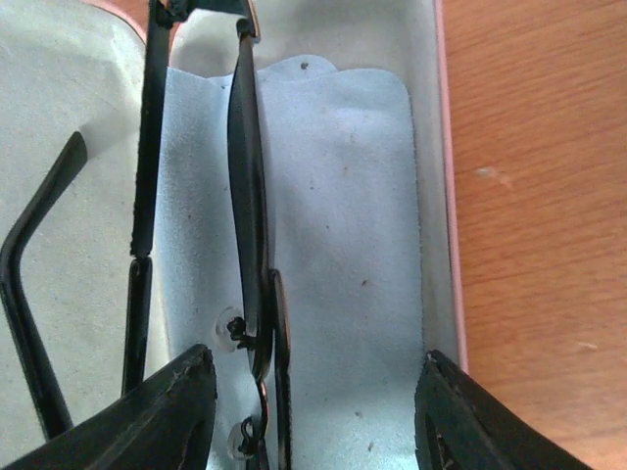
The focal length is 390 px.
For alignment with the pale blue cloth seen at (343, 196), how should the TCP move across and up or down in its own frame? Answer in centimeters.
0.6cm to the right, 3.4cm up

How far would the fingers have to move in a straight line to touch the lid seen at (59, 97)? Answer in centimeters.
approx. 12.0cm

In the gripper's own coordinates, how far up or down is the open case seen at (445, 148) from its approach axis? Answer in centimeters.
4.7cm up

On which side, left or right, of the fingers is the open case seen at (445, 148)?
right

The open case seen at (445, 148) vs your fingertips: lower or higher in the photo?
higher

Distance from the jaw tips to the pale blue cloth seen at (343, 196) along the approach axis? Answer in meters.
approx. 0.027m

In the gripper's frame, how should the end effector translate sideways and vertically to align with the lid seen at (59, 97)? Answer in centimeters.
8.7cm to the left, 5.5cm up

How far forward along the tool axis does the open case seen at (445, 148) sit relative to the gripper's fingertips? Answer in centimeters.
approx. 2.6cm

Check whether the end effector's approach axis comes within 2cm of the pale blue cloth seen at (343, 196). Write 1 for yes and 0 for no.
0

